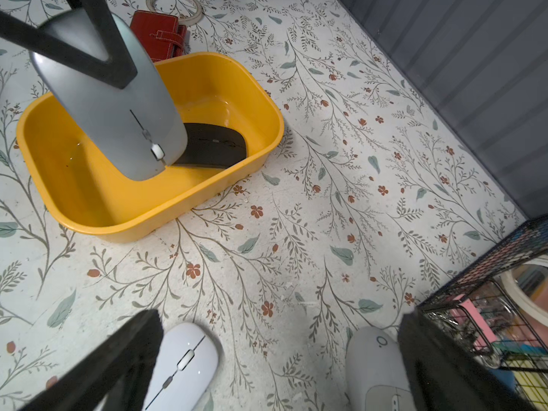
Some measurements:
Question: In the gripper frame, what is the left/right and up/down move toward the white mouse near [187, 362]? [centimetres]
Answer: left 8.3cm, down 13.9cm

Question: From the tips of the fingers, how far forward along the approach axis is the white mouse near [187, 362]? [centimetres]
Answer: 6.6cm

